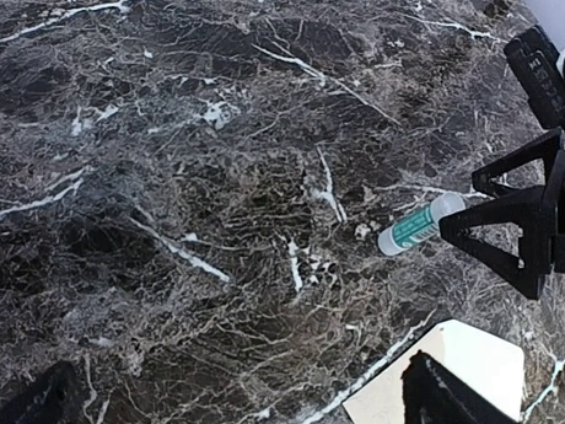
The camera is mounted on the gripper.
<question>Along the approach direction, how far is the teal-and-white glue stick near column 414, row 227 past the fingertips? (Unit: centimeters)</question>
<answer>Around 18.7 centimeters</answer>
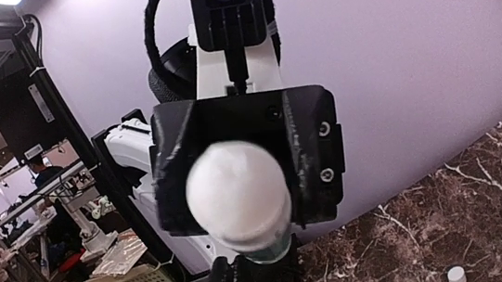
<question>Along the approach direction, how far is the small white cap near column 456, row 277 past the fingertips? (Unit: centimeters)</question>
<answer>Around 10.9 centimeters</answer>
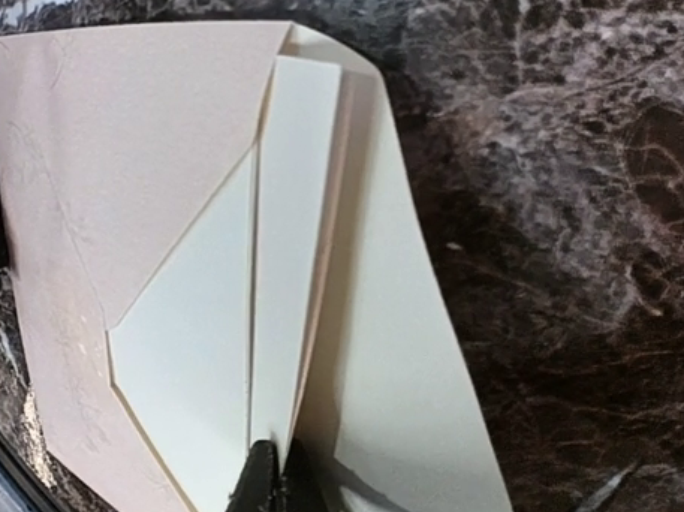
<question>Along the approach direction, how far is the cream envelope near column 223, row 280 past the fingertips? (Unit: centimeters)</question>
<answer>Around 1.7 centimeters</answer>
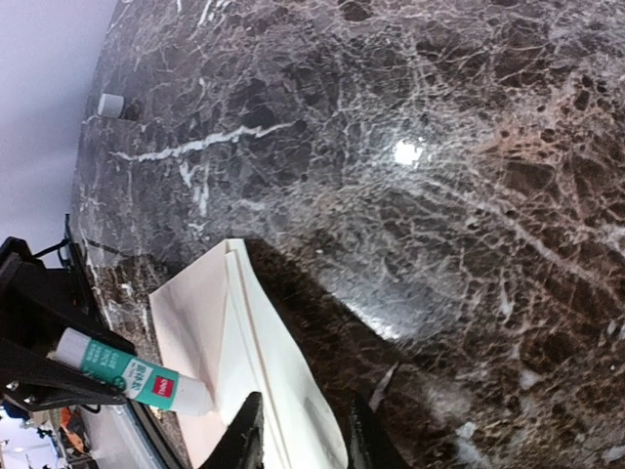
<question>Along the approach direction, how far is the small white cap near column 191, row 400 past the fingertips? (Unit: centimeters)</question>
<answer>Around 4.0 centimeters</answer>
